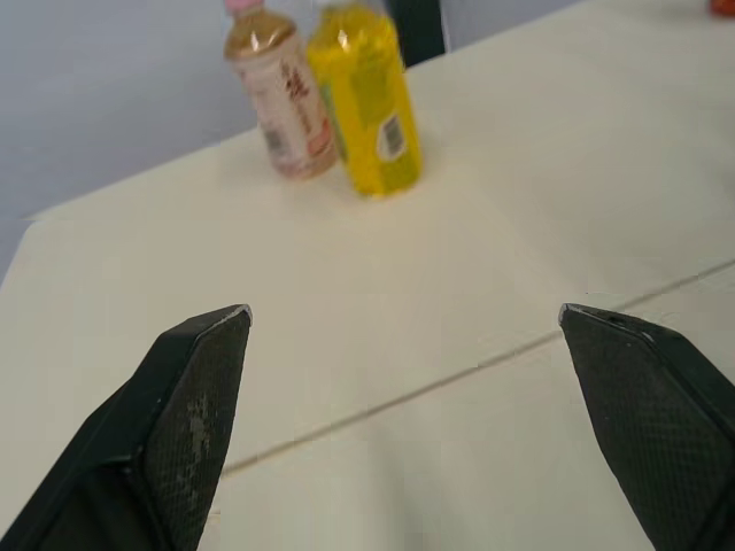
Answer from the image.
- pixel x=316, y=229 range from camera (cm): 36.4
- pixel x=668, y=424–pixel x=440, y=437 distance (cm): 15.7
- d_depth(pixel x=338, y=46, pixel x=668, y=424) (cm): 21.5
- measured depth of pixel x=644, y=309 (cm): 22.7
- pixel x=440, y=437 distance to camera (cm): 21.3
